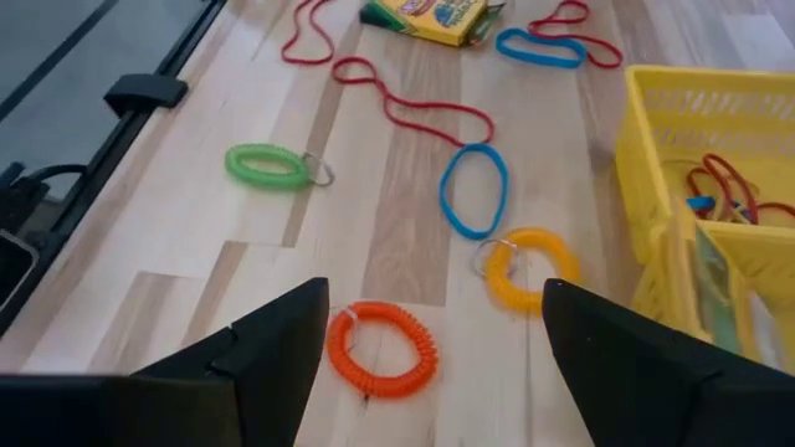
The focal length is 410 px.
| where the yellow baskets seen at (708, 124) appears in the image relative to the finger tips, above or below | above |
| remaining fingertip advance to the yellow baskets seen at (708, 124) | 15.5 cm |
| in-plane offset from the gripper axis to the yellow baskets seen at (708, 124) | right 17.9 cm, then up 2.7 cm |
